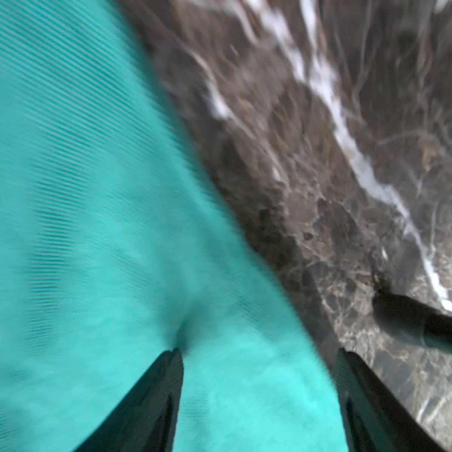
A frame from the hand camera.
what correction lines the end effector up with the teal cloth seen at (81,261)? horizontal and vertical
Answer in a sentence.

6.4 centimetres to the left and 3.5 centimetres up should do it.

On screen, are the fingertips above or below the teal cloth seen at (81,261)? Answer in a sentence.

In the frame, the fingertips are below the teal cloth seen at (81,261).

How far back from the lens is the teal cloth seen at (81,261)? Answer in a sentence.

It's roughly 9.0 centimetres from the lens.

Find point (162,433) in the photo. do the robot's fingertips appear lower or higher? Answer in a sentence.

The robot's fingertips are higher in the photo.

